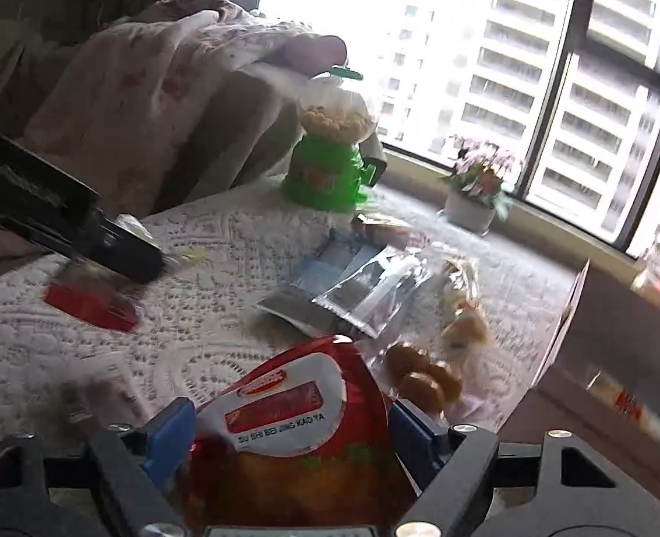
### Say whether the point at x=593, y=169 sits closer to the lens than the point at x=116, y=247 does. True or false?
false

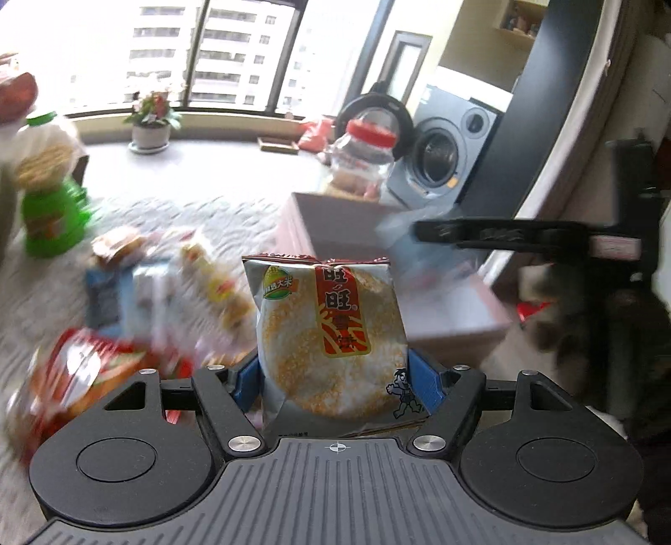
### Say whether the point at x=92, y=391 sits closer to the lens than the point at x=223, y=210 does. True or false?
true

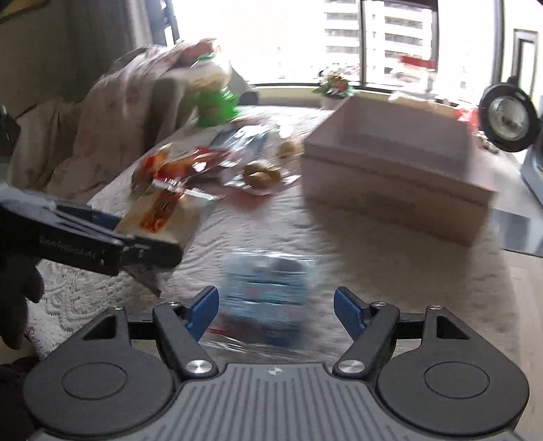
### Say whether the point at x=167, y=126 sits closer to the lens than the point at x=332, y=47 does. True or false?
true

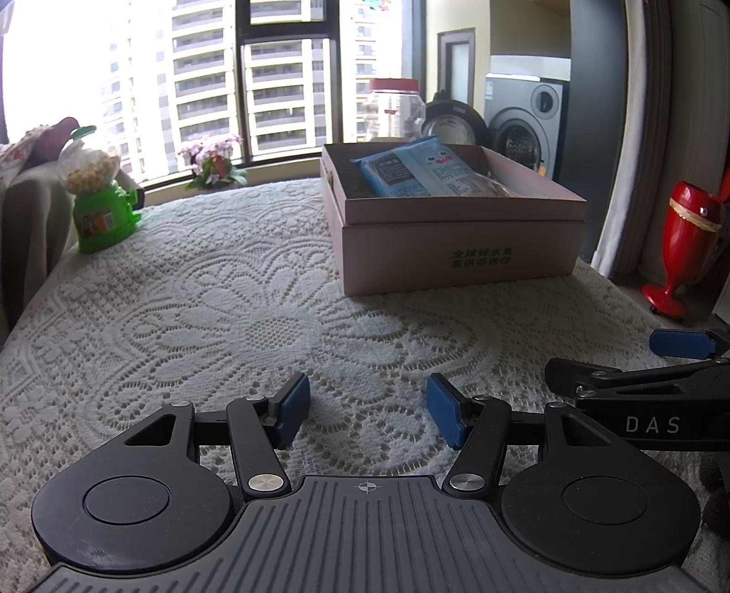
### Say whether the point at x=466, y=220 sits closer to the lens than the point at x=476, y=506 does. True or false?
false

